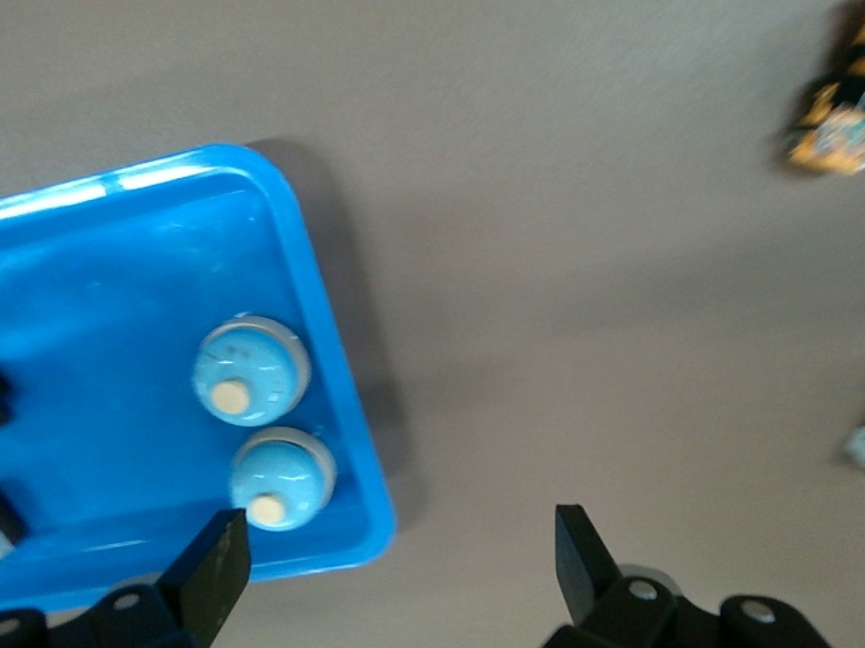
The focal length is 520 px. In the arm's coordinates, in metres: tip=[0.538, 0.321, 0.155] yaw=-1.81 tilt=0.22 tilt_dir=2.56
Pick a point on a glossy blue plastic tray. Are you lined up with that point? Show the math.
Glossy blue plastic tray: at (127, 262)
Where the gripper would land: (433, 342)
Error right in the image ≈ -0.177 m
Error up in the image ≈ 0.050 m
Image right, in the arm's axes = (cos(yaw), sin(yaw)) = (cos(-1.81), sin(-1.81)) = (-0.237, -0.972)
Image up, in the arm's axes = (-sin(yaw), cos(yaw)) = (0.972, -0.237)
Move = error right × image right + error up × image up = -0.177 × (-0.237, -0.972) + 0.050 × (0.972, -0.237) = (0.091, 0.160) m
Target = tip + move = (0.538, 0.321) + (0.091, 0.160) = (0.629, 0.481) m
Length of the move = √(0.091² + 0.160²) = 0.184 m
Lined up (within 0.02 m)? 0.184 ≥ 0.02, so no
